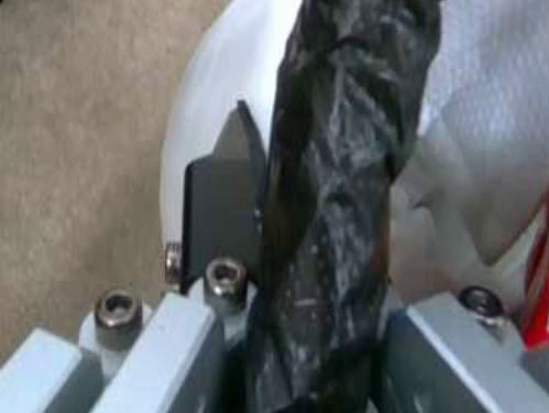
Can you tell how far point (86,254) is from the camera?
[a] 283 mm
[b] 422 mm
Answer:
b
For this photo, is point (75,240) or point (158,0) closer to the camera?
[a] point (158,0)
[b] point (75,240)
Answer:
b
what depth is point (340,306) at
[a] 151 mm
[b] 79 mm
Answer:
b
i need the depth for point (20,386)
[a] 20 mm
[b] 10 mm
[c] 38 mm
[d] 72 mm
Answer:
d
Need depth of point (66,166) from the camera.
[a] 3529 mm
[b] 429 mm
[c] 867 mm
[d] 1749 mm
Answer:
b
